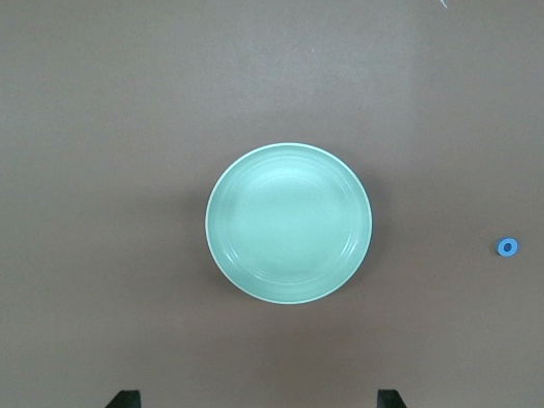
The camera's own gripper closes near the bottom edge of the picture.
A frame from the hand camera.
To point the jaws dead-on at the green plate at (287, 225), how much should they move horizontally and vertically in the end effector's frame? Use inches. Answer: right by 0.5in and up by 2.4in
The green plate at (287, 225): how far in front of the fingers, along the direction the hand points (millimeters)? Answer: 343mm
